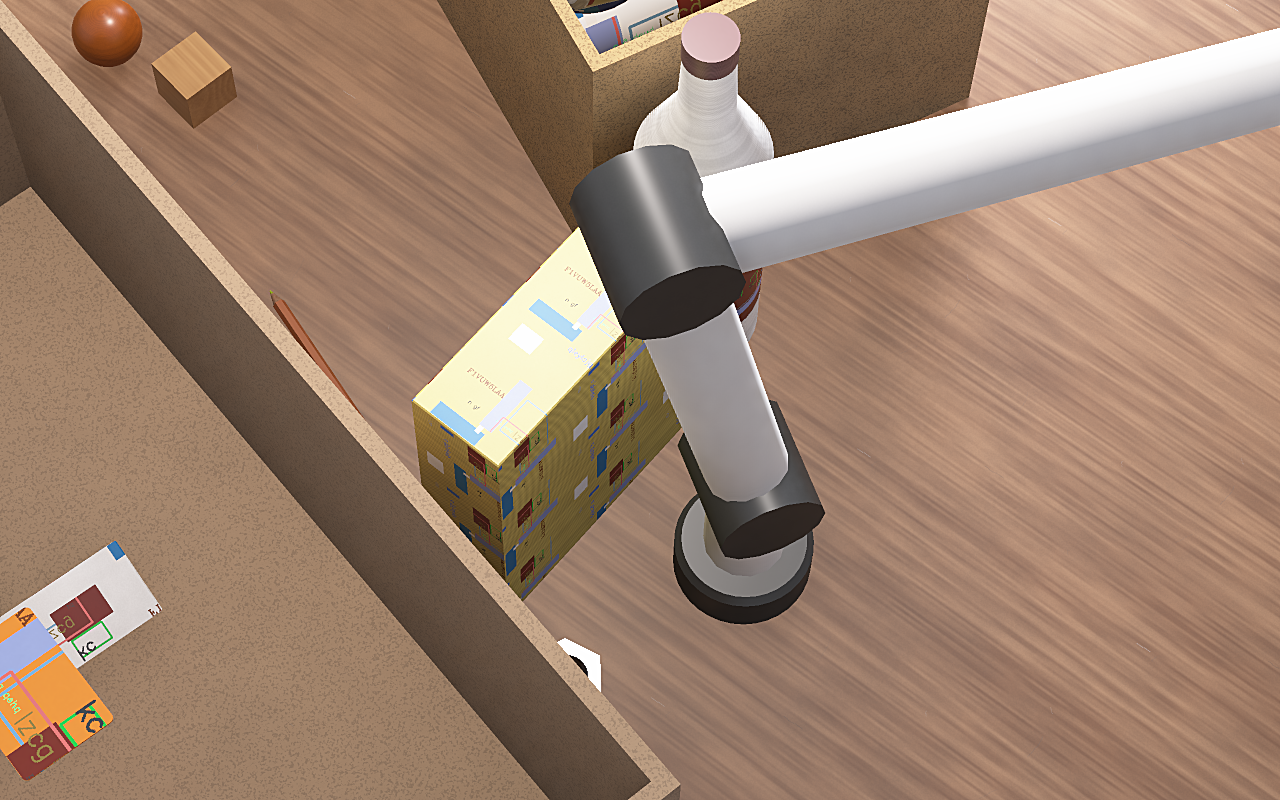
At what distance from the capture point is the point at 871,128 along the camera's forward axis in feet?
6.16

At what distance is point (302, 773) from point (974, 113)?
550mm

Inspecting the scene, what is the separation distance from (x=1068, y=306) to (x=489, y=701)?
43.5 centimetres

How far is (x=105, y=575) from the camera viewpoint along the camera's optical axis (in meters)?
1.71

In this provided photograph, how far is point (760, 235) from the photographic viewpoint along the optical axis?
4.530 feet

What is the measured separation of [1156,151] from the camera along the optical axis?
1.48 meters

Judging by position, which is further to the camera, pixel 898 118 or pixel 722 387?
pixel 898 118

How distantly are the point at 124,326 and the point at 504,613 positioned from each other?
414 millimetres

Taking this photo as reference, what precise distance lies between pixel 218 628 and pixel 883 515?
1.260ft

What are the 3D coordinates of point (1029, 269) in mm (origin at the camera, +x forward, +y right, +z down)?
(1854, 233, -78)

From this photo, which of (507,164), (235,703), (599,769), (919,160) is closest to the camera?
(919,160)

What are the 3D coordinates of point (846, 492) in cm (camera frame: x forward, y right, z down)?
(178.9, 11.9, 5.3)

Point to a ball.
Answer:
[106,32]

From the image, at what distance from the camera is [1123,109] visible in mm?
1459

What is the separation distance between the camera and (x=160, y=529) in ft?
5.80

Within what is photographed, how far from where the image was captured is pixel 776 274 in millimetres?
1850

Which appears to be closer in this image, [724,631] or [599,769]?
[599,769]

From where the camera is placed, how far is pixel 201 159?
1879 mm

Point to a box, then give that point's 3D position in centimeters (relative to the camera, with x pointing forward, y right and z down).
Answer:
(541, 420), at (157.9, -5.0, 1.0)
